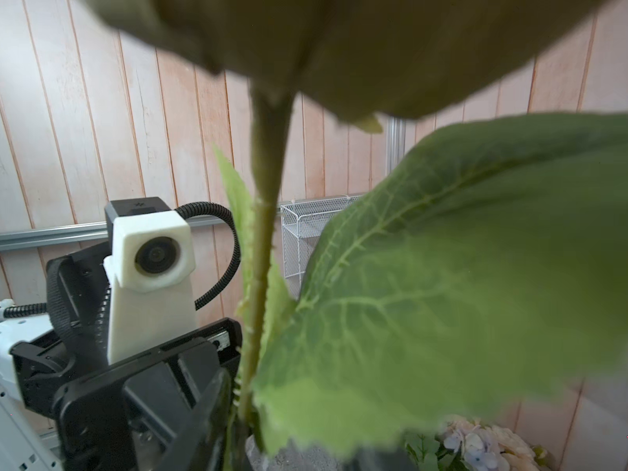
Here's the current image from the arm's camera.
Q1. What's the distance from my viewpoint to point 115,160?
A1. 509 mm.

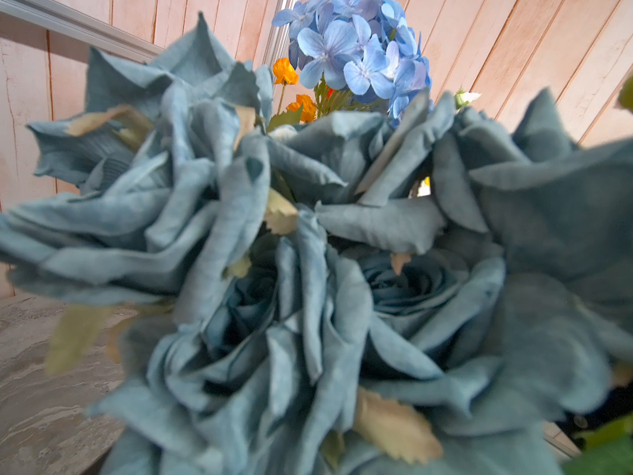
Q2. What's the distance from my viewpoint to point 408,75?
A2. 220 mm.

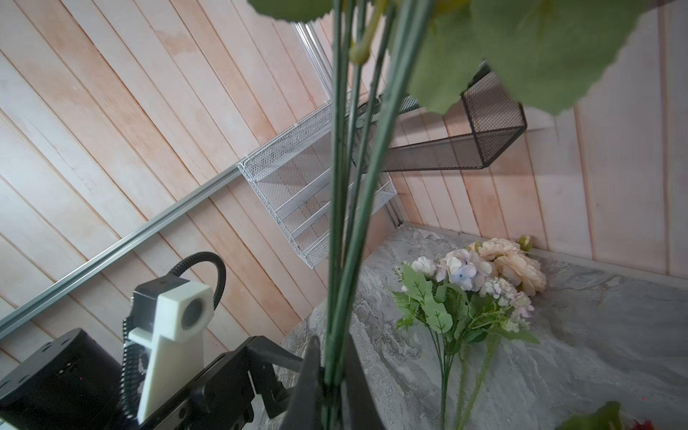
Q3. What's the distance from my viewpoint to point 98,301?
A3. 555 mm.

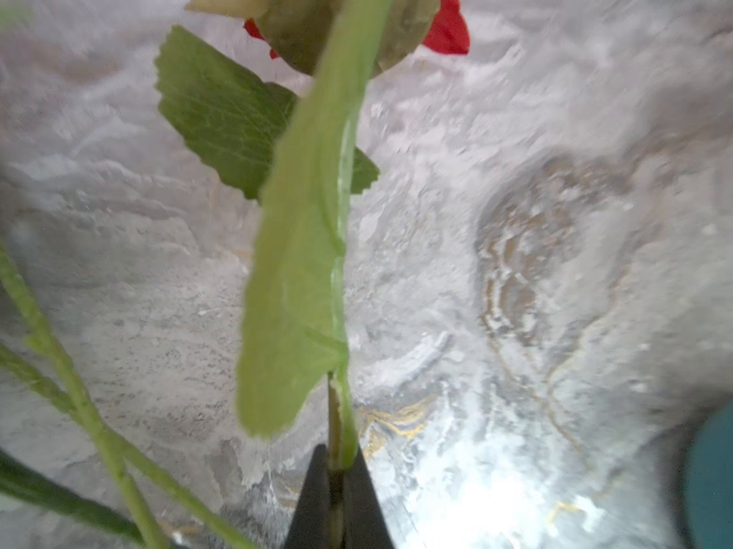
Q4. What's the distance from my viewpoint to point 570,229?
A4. 176 mm.

